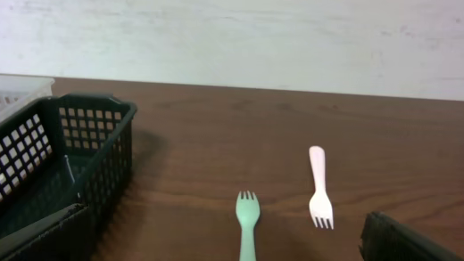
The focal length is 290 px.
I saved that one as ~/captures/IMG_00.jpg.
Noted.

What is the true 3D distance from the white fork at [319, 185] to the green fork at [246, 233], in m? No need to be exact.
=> approx. 0.12 meters
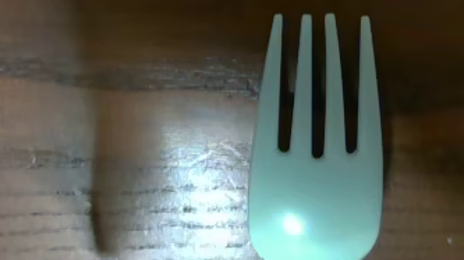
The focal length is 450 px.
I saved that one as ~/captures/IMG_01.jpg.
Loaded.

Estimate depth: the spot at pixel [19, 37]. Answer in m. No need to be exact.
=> approx. 0.09 meters
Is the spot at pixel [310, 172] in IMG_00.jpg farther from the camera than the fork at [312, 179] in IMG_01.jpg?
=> yes
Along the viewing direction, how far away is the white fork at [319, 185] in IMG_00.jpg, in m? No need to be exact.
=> approx. 0.36 meters
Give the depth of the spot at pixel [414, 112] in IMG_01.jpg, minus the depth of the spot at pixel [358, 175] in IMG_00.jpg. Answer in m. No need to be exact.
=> -0.30 meters
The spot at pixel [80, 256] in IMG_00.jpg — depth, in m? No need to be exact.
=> approx. 0.09 meters
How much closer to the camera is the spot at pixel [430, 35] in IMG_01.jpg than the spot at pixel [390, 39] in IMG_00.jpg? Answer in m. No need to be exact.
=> 0.47 meters
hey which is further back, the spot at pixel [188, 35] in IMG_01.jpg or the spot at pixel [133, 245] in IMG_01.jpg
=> the spot at pixel [133, 245] in IMG_01.jpg
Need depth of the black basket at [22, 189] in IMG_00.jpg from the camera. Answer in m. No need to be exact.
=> approx. 0.32 meters
